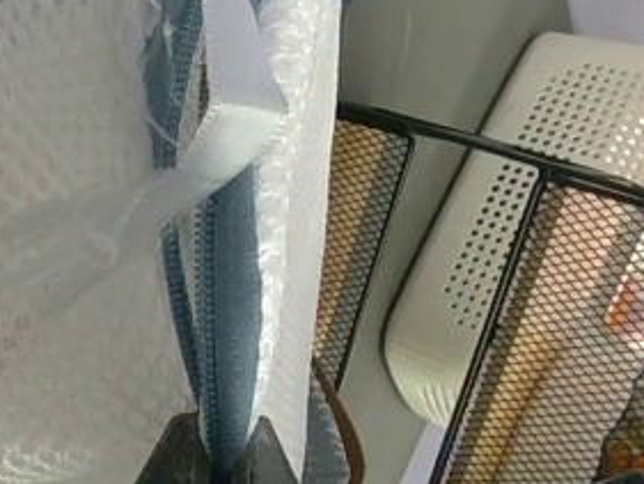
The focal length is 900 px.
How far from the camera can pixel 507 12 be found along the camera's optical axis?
0.764 m

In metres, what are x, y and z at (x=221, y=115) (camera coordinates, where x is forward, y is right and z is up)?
(0.122, -0.014, 0.017)

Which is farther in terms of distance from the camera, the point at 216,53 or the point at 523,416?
the point at 523,416

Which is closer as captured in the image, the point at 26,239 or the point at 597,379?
the point at 26,239

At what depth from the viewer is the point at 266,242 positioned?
0.138 metres

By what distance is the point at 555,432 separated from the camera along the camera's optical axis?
45.9cm

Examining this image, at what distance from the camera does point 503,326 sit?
40.0 centimetres

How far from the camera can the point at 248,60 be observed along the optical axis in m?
0.131

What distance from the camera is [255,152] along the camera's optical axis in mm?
129

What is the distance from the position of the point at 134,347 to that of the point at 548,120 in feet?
2.208

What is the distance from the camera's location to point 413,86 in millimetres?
640

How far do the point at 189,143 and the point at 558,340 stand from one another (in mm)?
351

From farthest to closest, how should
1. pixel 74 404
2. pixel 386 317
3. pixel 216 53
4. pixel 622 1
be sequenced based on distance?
pixel 622 1, pixel 386 317, pixel 74 404, pixel 216 53

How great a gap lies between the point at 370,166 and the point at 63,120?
11.32 inches

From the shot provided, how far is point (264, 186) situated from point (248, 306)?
20 millimetres

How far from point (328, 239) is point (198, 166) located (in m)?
0.306

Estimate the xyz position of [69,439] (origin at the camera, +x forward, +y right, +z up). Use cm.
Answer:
(14.9, -4.4, -3.4)

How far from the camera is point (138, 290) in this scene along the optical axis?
0.143 metres

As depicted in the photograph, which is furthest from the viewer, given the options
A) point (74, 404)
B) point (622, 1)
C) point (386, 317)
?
point (622, 1)

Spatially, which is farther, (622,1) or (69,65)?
(622,1)

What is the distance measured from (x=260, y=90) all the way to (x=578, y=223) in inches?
11.16

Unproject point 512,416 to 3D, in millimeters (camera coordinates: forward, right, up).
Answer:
(448, 93, -86)

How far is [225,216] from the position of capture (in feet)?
0.429
